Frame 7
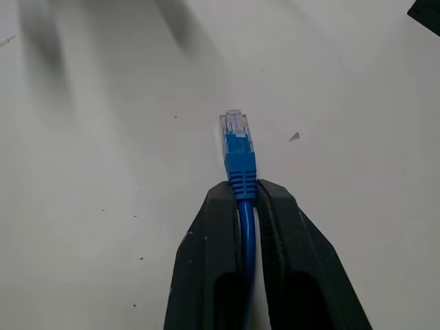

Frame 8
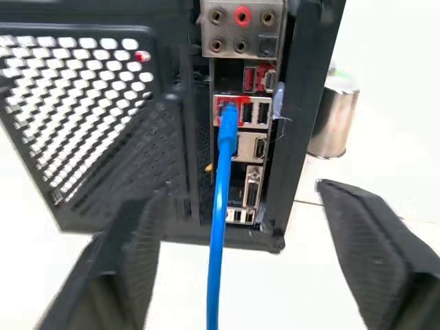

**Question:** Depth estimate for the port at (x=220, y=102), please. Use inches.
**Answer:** 6.0 inches

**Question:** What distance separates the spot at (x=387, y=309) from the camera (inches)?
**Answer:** 2.6 inches

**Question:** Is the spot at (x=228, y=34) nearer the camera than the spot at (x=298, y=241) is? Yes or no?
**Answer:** Yes

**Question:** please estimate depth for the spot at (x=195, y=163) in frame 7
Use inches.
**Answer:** 4.5 inches

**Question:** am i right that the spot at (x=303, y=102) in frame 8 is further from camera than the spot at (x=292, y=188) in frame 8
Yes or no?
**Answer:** No

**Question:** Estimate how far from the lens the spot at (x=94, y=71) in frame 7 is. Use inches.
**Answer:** 5.4 inches

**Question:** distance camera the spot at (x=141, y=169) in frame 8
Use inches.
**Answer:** 7.5 inches

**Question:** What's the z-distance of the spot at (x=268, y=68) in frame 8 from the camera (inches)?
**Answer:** 5.5 inches

